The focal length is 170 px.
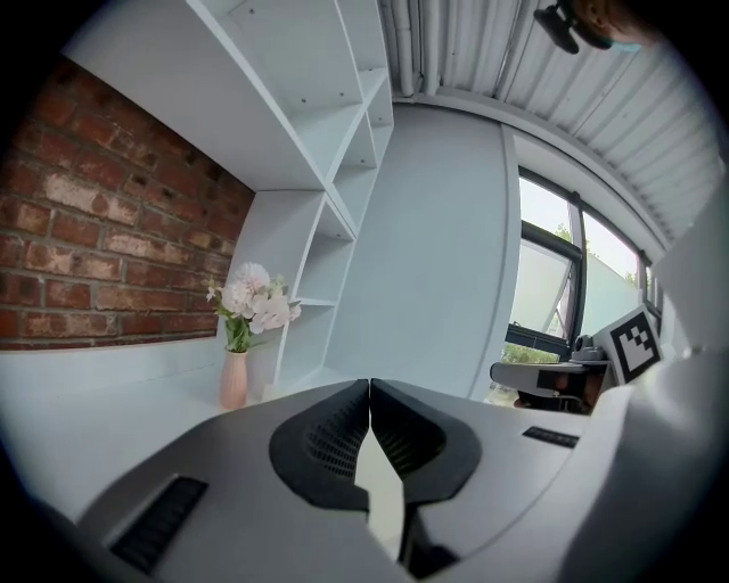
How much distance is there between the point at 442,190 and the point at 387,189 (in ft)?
1.072

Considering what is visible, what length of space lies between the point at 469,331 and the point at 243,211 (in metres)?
1.098

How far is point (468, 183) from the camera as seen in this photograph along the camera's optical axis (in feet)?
2.844

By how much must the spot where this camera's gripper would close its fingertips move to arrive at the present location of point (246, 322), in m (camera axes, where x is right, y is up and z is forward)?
(-0.203, 0.005, 0.134)

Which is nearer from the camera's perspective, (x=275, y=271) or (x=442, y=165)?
(x=275, y=271)

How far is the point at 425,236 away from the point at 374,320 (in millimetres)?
529

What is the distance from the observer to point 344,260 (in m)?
0.610

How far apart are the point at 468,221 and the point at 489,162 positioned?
54.9 centimetres

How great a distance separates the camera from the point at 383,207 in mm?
924

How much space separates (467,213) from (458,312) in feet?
1.868

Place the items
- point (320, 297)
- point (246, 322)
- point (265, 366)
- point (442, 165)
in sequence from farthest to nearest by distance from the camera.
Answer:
point (442, 165)
point (320, 297)
point (265, 366)
point (246, 322)

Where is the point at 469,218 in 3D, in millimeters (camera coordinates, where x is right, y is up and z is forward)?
(584, 428, 852)

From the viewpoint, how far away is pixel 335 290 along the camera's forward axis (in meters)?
0.606

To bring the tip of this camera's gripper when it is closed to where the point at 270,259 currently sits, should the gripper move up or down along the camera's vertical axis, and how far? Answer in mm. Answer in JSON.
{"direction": "up", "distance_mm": 131}

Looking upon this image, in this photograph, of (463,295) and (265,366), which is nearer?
(265,366)

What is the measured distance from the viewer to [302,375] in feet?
1.671

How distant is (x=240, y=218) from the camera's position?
0.448 metres

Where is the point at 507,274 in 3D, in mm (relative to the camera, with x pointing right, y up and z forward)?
(775, 99, 797)

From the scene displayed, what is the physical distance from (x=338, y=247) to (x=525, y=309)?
1.567 m

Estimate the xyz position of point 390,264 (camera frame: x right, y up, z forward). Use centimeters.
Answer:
(12.0, 14.8, 89.1)

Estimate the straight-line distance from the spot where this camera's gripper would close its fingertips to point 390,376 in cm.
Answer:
83.4

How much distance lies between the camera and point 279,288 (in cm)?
28.8

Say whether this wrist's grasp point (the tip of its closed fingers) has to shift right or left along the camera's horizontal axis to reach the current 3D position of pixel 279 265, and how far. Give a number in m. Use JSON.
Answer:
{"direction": "left", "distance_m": 0.200}

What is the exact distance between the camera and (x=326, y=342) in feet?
1.963

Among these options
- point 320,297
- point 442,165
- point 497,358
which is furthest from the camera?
point 442,165

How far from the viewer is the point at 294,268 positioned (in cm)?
34.4

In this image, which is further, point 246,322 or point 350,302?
point 350,302
